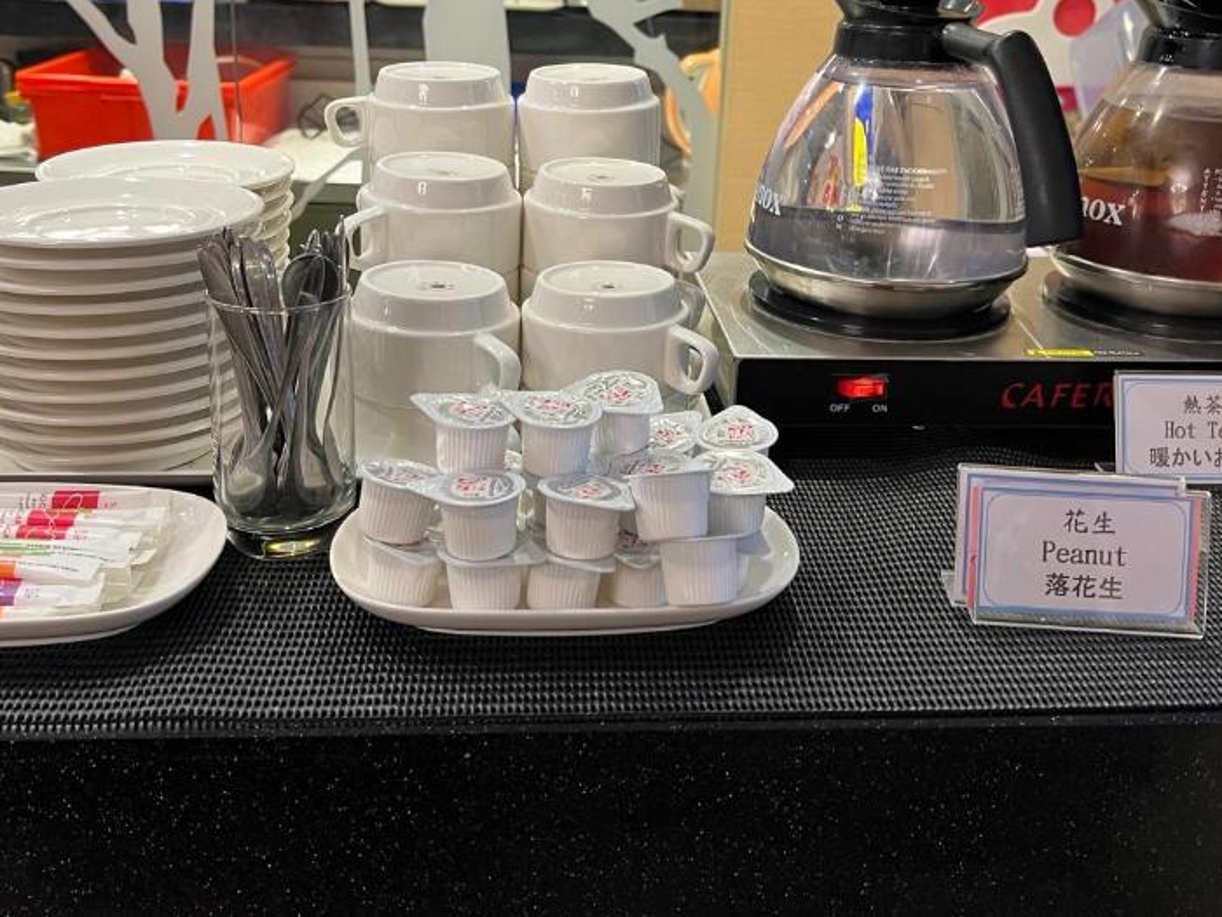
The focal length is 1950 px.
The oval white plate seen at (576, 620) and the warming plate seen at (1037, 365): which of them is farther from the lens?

the warming plate

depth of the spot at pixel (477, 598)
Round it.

Approximately 34in.

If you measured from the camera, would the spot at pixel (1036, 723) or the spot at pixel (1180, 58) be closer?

The spot at pixel (1036, 723) is closest.

